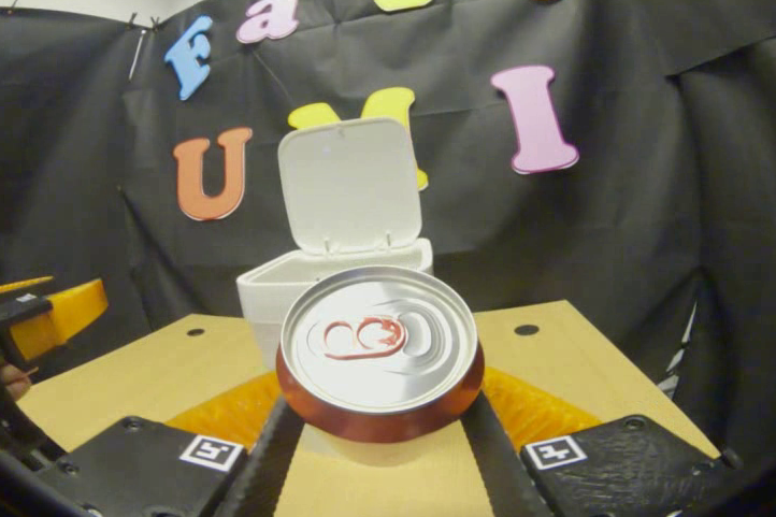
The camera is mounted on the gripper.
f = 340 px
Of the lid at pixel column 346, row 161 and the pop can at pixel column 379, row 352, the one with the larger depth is the lid.
